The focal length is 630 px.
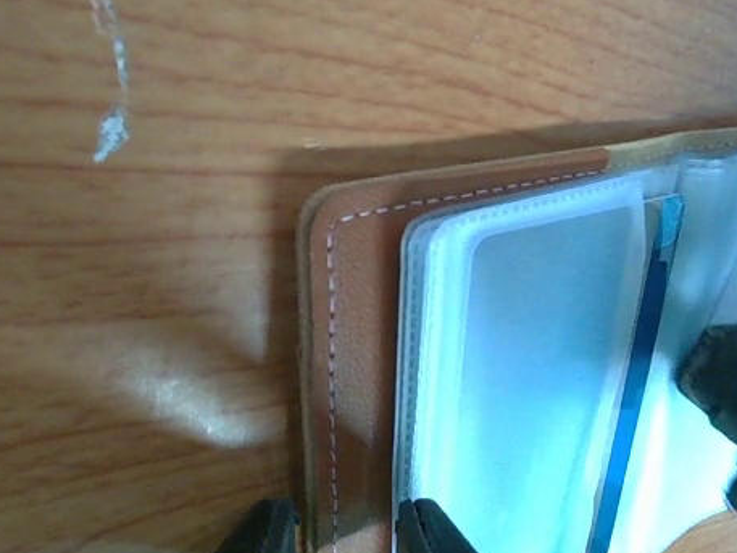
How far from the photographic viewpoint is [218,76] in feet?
0.231

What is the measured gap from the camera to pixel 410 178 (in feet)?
0.285

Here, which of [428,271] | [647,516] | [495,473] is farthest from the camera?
[647,516]

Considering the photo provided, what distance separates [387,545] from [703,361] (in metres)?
0.074

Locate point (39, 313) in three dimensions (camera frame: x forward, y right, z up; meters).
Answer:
(0.066, -0.035, -0.004)

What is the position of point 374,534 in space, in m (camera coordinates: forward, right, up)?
(0.100, 0.001, -0.042)

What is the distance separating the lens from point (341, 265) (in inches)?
3.23

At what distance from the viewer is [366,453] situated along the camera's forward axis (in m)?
0.093

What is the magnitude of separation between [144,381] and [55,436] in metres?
0.012

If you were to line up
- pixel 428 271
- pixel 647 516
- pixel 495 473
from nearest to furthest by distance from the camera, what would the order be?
pixel 428 271
pixel 495 473
pixel 647 516

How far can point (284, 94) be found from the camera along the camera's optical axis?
7.6cm

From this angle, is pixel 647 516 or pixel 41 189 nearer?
pixel 41 189

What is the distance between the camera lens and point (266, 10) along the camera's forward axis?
7.2 centimetres

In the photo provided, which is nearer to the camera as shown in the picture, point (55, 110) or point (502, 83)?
point (55, 110)

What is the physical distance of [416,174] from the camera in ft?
0.289

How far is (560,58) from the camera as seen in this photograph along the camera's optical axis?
101mm

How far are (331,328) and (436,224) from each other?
19mm

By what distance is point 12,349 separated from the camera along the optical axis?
0.214ft

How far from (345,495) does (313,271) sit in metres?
0.036

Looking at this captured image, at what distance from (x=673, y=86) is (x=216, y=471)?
0.106 m

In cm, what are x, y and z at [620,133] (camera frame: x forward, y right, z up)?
(11.6, 4.5, 2.5)

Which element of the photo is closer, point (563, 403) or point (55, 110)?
point (55, 110)
